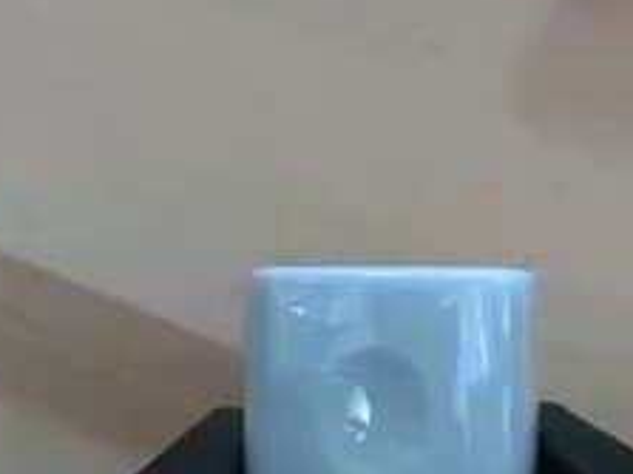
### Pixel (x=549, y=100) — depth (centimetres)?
Pixel (x=549, y=100) sits about 13.4 centimetres away.

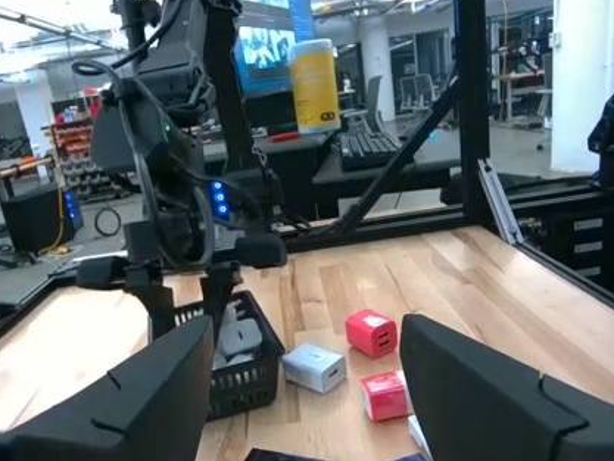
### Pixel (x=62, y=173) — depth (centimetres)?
Pixel (x=62, y=173) sits about 426.7 centimetres away.

